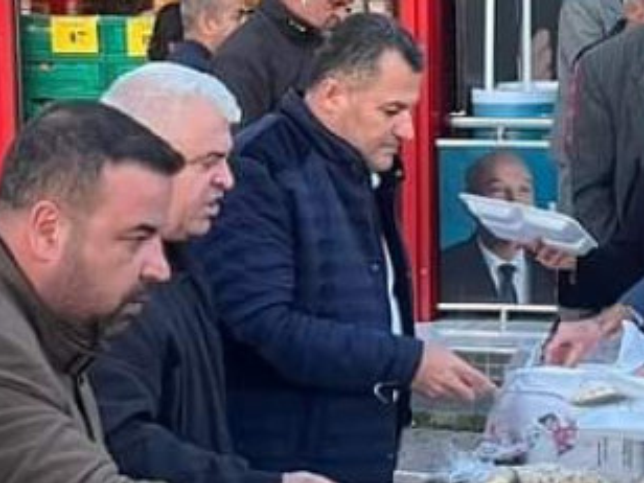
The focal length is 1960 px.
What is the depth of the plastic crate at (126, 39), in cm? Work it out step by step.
Edges: (97, 34), (151, 34)
Actual span ≈ 24.9 cm
Span in pixels = 151 - 97 = 54 px
Distance = focal length * actual span / span in pixels = 1960 * 24.9 / 54 = 903.8 cm
